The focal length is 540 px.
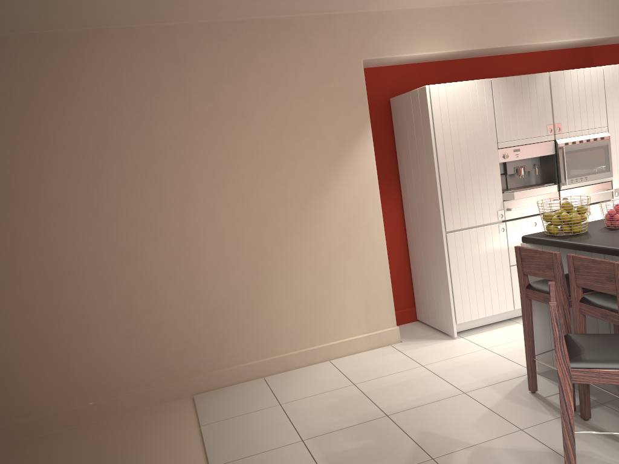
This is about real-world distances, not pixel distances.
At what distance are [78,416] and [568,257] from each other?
147 inches

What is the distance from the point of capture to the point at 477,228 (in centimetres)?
483

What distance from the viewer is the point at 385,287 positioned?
4.94 metres

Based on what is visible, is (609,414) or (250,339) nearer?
(609,414)

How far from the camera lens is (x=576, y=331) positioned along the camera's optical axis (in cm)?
316

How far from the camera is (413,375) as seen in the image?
166 inches

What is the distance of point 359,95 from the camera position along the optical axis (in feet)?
15.5

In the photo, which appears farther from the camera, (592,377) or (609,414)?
(609,414)

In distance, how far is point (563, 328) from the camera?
259cm

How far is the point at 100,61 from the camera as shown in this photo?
13.4ft

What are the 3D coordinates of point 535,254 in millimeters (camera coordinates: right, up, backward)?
(1425, -159, -3374)

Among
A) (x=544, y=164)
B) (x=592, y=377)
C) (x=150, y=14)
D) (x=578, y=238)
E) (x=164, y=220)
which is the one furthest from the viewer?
(x=544, y=164)

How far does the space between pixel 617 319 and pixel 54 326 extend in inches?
152

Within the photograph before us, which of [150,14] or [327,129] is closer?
[150,14]

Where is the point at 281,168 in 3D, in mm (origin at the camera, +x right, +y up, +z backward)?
(-235, 517, -4574)

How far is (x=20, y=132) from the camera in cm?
398

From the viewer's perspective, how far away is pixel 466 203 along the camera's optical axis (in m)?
4.78

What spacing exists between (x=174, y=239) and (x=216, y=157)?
755 millimetres

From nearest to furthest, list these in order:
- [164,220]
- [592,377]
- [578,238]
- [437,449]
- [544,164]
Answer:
[592,377]
[437,449]
[578,238]
[164,220]
[544,164]

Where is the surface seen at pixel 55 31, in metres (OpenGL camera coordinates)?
(-1.89, 1.47, -3.99)

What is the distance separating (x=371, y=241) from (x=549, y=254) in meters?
1.85

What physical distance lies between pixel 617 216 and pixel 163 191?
3.33m

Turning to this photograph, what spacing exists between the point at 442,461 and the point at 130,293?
8.68ft
